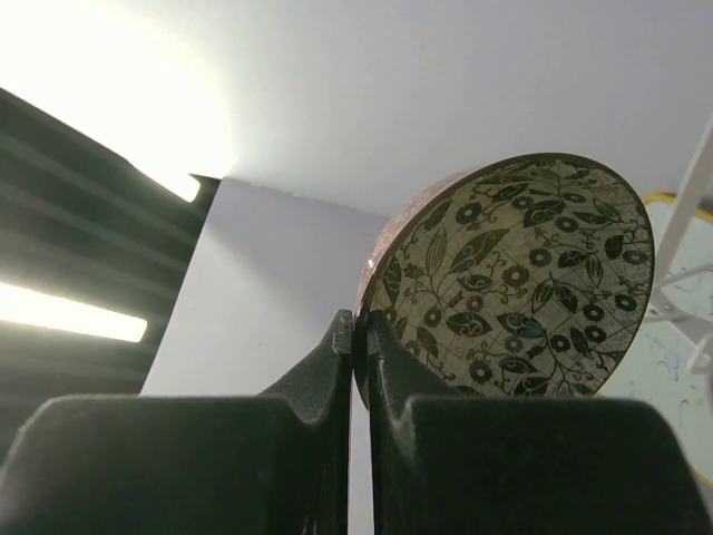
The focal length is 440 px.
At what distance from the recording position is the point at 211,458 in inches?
1.26

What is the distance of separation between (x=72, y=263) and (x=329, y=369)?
6.685 ft

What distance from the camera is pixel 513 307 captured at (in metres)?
0.19

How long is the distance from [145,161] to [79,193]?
3.172ft

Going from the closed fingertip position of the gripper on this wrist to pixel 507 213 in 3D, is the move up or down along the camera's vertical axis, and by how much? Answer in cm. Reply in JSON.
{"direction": "up", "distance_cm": 4.0}

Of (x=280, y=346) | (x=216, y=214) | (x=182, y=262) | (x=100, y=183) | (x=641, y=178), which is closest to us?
(x=641, y=178)

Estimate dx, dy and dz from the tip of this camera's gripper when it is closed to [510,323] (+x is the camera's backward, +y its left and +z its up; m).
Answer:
(-0.044, -0.066, -0.007)

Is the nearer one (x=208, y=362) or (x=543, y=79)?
(x=543, y=79)

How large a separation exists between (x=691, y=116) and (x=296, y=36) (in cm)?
30.5

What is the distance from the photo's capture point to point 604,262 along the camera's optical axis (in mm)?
182

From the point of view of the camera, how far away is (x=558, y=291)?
7.47 inches

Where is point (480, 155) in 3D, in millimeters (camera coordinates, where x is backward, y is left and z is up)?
(-452, -121, 122)

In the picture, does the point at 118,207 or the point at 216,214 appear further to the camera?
the point at 118,207

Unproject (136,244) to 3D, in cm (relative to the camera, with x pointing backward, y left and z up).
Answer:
(-200.2, 104.8, 13.3)

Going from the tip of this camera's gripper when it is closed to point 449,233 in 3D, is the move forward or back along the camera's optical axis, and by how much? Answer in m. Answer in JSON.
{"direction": "forward", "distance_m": 0.027}

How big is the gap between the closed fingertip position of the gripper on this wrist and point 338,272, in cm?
60.7

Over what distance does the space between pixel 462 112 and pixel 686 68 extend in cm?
16.8

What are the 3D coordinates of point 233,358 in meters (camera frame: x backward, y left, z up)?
(-0.796, 0.238, -0.155)

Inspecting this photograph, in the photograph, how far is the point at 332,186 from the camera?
0.70m

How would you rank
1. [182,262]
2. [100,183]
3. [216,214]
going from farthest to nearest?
[182,262], [100,183], [216,214]

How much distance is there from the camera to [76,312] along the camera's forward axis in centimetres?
183.8

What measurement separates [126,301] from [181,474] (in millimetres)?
2324

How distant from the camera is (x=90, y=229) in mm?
1777

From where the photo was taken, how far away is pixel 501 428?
33mm

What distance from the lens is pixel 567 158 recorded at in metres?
0.15

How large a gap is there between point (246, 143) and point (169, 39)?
20.9 cm

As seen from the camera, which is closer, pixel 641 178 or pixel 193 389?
pixel 641 178
